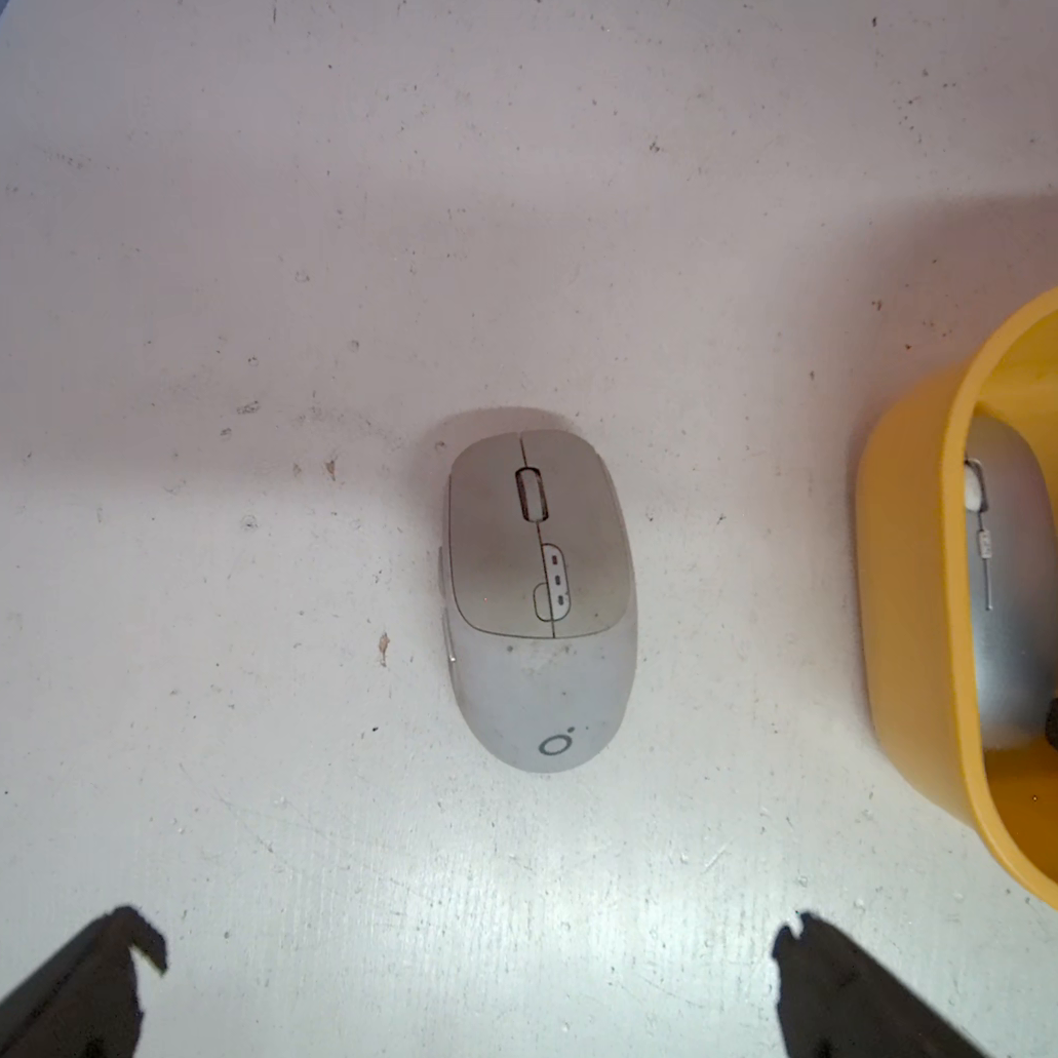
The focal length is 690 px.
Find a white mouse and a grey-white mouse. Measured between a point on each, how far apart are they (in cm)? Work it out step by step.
White mouse: at (540, 614), depth ≈ 21.2 cm
Grey-white mouse: at (1005, 494), depth ≈ 22.6 cm
Gap in the image plane ≈ 15.9 cm
Depth gap = 22.6 - 21.2 = 1.4 cm
Straight-line distance = √(gap in the image plane² + depth gap²) = √(15.9² + 1.4²) = 16.0 cm
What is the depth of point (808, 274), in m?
0.247
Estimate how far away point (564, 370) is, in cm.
24.7
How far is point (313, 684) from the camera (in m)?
0.248
